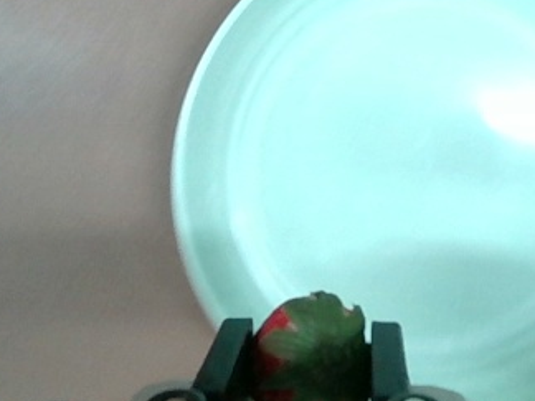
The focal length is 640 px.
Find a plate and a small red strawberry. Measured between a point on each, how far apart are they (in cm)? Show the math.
Plate: at (438, 124), depth ≈ 25.8 cm
Small red strawberry: at (309, 349), depth ≈ 14.0 cm
Offset across the image ≈ 6.8 cm
Depth offset = 25.8 - 14.0 = 11.8 cm
Straight-line distance = sqrt(offset across the image^2 + depth offset^2) = sqrt(6.8^2 + 11.8^2) = 13.6 cm
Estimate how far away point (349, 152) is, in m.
0.256
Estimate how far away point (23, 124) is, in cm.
25.5
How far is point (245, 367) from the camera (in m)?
0.151
